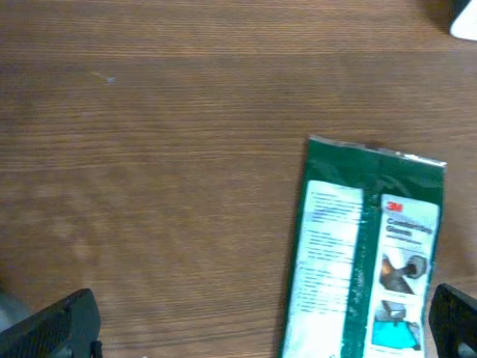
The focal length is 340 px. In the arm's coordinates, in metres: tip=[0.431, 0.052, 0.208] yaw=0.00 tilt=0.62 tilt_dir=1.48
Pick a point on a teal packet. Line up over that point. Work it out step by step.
Teal packet: at (370, 209)
Where the gripper would land: (248, 262)
Offset right in the image ≈ 0.112 m
Offset up in the image ≈ 0.051 m
Image right, in the arm's axes = (cos(yaw), sin(yaw)) = (cos(0.00), sin(0.00)) = (1.000, 0.000)
Image up, in the arm's axes = (-sin(yaw), cos(yaw)) = (0.000, 1.000)
Move = offset right * image right + offset up * image up = 0.112 * (1.000, 0.000) + 0.051 * (0.000, 1.000) = (0.112, 0.051) m
Target = tip + move = (0.431, 0.052) + (0.112, 0.051) = (0.543, 0.103) m
Distance to move = sqrt(0.112^2 + 0.051^2) = 0.123 m
Lined up to begin with (within 0.02 m)? 0.123 >= 0.02, so no
